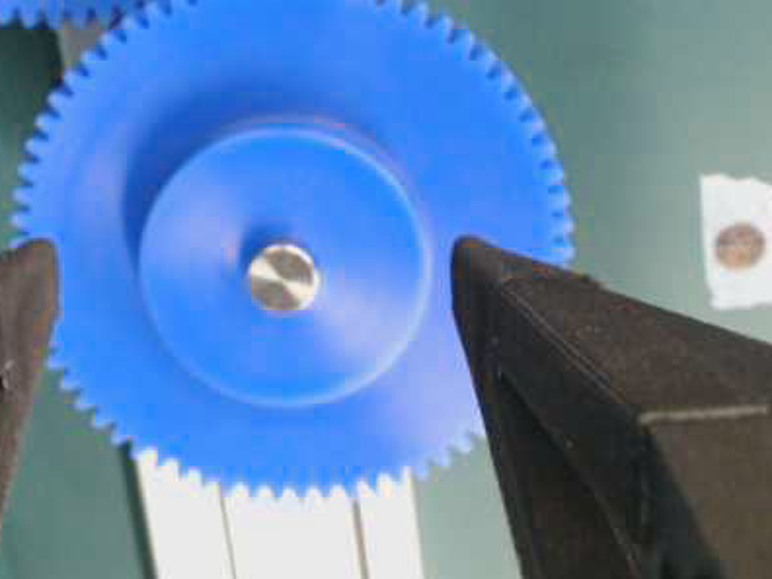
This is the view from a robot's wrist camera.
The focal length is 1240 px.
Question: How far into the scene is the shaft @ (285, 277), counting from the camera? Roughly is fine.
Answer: 9 inches.

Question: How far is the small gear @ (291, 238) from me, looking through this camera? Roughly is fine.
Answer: 9 inches.

